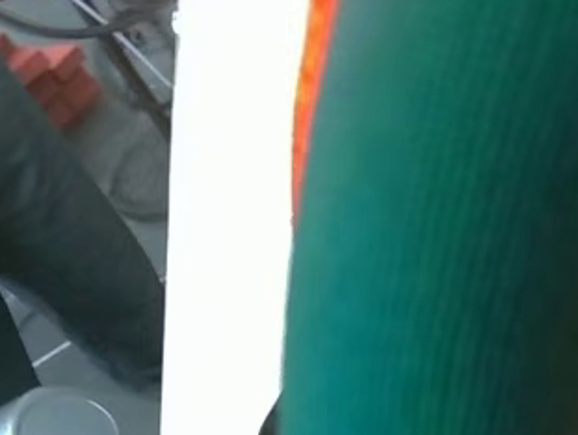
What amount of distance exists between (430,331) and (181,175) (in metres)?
0.32

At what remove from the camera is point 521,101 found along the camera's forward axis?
2.09 inches

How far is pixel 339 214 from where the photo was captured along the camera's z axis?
0.06 meters

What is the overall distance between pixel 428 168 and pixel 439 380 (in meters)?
0.02

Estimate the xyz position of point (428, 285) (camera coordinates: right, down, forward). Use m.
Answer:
(0.011, 0.005, 0.055)

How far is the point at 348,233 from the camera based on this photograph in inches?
2.28

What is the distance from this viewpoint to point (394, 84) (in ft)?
0.18

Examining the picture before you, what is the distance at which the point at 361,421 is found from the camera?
0.06m

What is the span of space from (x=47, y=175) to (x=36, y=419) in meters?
0.45

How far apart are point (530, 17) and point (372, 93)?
0.044 ft

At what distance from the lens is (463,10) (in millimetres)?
54

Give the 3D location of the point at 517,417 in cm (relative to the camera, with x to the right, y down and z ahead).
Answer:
(1.7, 1.5, 5.4)

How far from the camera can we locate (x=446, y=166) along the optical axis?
55 millimetres

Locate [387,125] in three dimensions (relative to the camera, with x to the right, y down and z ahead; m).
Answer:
(0.008, -0.007, 0.057)

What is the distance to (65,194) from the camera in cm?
85.5

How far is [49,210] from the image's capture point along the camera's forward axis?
32.80 inches
